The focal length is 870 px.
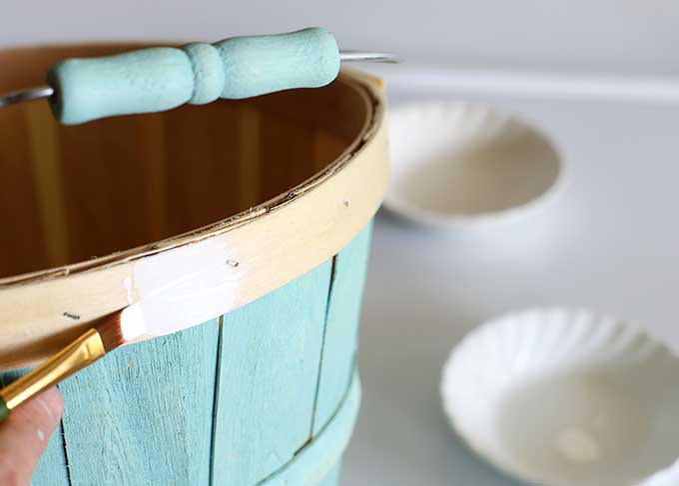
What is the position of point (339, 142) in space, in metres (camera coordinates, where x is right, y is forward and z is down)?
(0.00, 0.52, -0.06)

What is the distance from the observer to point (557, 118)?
112 cm

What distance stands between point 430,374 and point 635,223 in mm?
329

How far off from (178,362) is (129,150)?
0.31m

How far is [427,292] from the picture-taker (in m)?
0.82

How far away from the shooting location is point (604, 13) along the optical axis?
1.20 metres

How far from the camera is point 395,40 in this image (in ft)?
3.93

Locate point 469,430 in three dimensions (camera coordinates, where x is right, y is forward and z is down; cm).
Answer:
(10, 64, 14)

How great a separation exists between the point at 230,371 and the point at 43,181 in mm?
315

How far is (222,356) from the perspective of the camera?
1.24 feet

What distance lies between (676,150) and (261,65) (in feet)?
2.72

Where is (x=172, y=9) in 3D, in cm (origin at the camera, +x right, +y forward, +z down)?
(-22, 112, -30)

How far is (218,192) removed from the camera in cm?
63

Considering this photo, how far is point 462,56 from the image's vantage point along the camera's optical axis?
4.00 ft

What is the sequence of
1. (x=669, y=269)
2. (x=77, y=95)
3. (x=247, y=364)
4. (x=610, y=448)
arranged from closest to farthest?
(x=77, y=95)
(x=247, y=364)
(x=610, y=448)
(x=669, y=269)

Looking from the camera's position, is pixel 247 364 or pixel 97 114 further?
pixel 247 364

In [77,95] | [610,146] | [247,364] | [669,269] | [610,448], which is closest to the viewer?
[77,95]

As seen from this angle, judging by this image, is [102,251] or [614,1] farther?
[614,1]

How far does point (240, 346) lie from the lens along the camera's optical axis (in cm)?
38

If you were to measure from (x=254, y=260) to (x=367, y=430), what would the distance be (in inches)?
14.1

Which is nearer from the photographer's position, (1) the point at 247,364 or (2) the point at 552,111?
(1) the point at 247,364

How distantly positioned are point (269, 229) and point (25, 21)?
0.92 metres

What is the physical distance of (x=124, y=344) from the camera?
34 cm
